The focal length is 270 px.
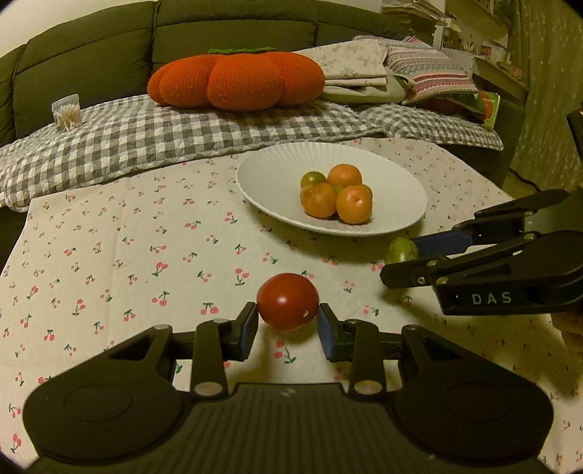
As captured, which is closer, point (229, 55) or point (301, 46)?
point (229, 55)

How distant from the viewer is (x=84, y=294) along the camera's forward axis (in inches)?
7.56

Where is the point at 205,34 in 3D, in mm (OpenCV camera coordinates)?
(-279, -708, 678)

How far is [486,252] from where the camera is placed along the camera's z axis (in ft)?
0.383

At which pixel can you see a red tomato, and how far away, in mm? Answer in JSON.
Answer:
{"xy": [287, 302], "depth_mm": 142}

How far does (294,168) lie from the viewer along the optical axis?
340 mm

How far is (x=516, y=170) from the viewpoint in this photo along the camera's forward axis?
5.202 feet

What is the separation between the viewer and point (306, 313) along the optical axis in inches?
5.71

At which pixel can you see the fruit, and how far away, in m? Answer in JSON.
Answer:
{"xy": [400, 249], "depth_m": 0.188}

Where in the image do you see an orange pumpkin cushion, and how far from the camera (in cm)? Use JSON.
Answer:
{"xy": [237, 82], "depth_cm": 36.7}

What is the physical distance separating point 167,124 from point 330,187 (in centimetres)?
30.1

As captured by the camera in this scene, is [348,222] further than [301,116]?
No

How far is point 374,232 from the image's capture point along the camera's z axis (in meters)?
0.208

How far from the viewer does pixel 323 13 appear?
752mm

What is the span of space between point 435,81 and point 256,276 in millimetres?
749

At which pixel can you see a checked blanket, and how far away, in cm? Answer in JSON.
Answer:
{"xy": [182, 127], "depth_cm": 38.2}

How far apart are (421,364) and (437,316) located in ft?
0.512

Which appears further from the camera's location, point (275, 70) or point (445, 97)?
point (445, 97)

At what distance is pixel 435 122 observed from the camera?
583 mm

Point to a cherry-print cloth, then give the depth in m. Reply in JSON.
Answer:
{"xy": [127, 237], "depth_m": 0.255}

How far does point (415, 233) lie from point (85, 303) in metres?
0.338

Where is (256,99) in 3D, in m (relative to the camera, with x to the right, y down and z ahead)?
(-0.051, -0.237, 0.396)
